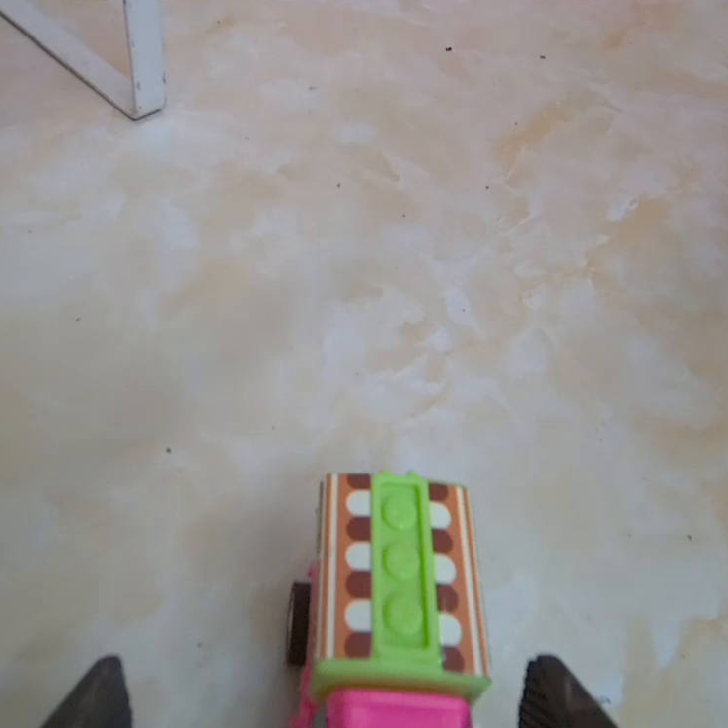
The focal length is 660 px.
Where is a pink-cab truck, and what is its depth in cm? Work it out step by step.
Position in the image: (386, 638)
Endpoints: (301, 681), (484, 689)
Apparent span = sqrt((484 - 301)**2 + (689 - 681)**2) = 183 px
True span ~ 2.6 cm
Distance = focal length * true span / apparent span = 660 * 2.6 / 183 = 9.4 cm
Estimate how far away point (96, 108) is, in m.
0.227
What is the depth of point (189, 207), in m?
0.199
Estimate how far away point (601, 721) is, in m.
0.078
